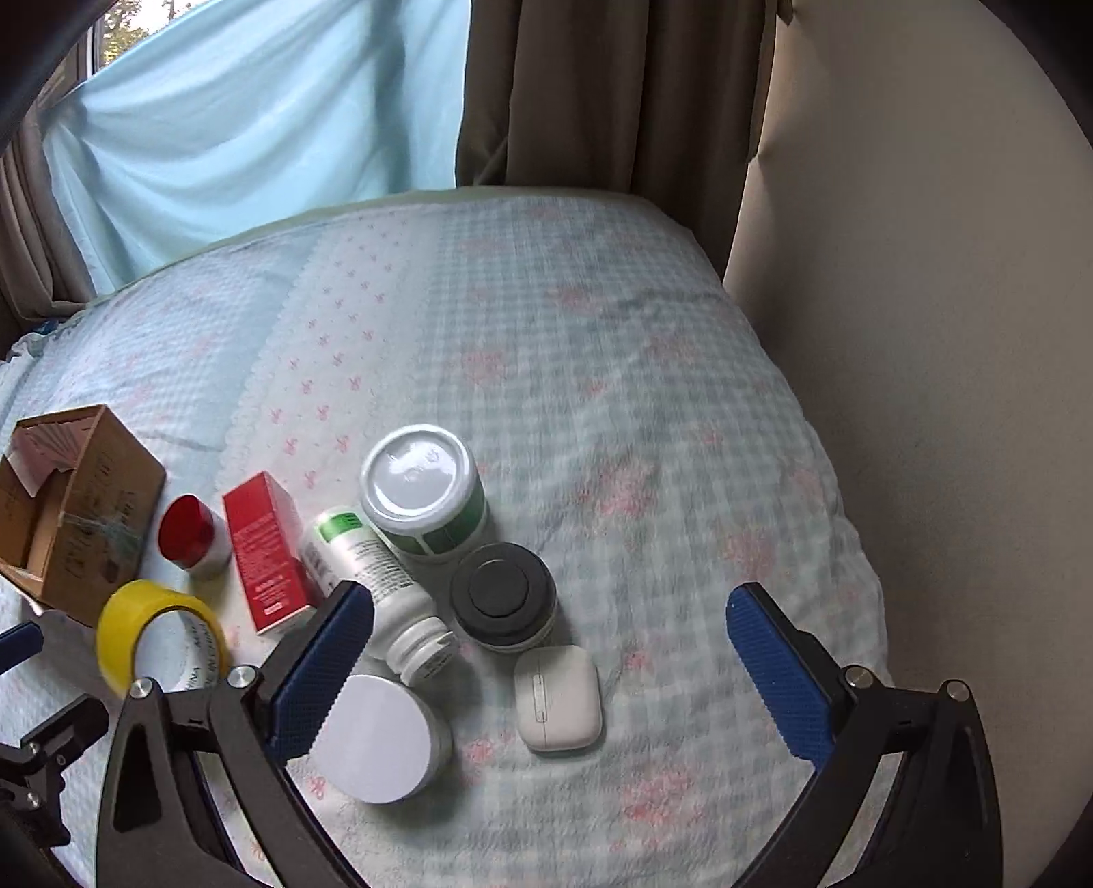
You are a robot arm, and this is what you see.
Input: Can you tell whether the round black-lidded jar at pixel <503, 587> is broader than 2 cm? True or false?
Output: True.
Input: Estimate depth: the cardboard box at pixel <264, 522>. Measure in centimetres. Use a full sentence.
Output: Seen from the camera, the cardboard box at pixel <264, 522> lies at a depth of 21.6 cm.
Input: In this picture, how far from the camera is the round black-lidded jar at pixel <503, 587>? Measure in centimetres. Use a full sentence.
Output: Measured from the camera, the round black-lidded jar at pixel <503, 587> is 19.8 cm away.
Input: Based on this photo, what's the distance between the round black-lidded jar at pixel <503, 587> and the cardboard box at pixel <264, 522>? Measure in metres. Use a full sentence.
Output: The distance from the round black-lidded jar at pixel <503, 587> to the cardboard box at pixel <264, 522> is 0.157 m.
